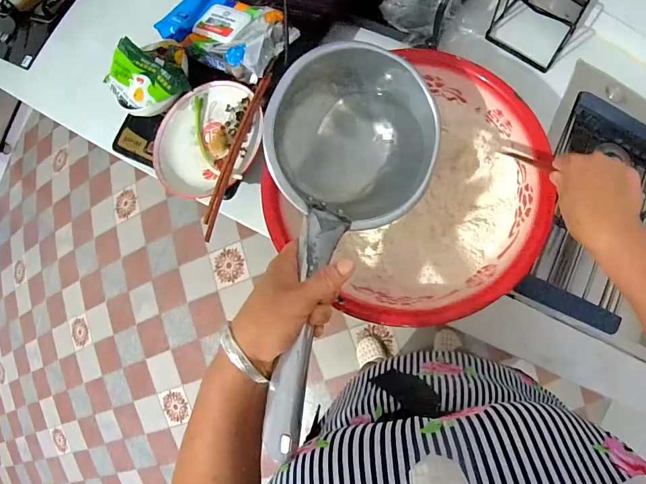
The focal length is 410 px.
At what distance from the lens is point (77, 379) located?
1631 millimetres

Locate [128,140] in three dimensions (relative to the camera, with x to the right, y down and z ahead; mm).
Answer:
(-345, -173, 641)

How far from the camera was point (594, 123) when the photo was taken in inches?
23.58

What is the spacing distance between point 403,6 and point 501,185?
1.020ft

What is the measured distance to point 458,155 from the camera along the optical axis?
543 millimetres

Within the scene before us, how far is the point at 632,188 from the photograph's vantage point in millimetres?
295

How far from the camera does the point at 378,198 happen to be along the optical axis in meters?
0.478

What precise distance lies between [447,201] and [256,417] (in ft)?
1.244

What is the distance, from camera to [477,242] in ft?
1.669

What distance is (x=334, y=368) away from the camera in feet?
4.314

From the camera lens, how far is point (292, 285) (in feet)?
1.078

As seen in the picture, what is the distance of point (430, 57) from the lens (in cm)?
51.1

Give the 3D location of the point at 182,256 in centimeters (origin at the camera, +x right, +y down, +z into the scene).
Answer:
(-55.7, 4.6, 155.8)

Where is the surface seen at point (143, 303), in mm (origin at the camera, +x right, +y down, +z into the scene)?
(-757, 230, 1580)

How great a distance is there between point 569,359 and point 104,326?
172.4 centimetres
